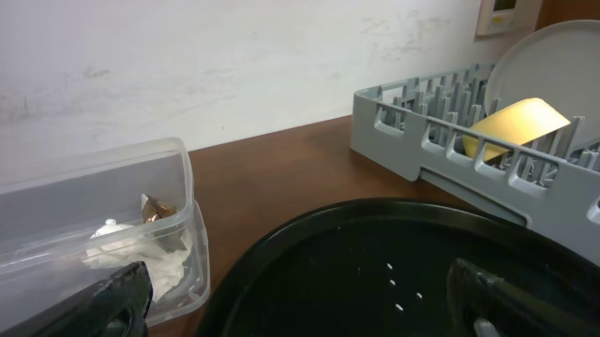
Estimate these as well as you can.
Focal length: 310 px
1. Depth check: which is nearer the camera, the surface at x=477, y=36 or the surface at x=486, y=284?
The surface at x=486, y=284
2. Which one is closer up, the surface at x=375, y=51 or the surface at x=55, y=212?
The surface at x=55, y=212
3. What depth would a depth sensor at the camera report for the surface at x=108, y=317? No need to be exact.
Roughly 75 millimetres
4. Along the viewing direction, how far away is the surface at x=117, y=101? No need to be exact.
Roughly 519 millimetres
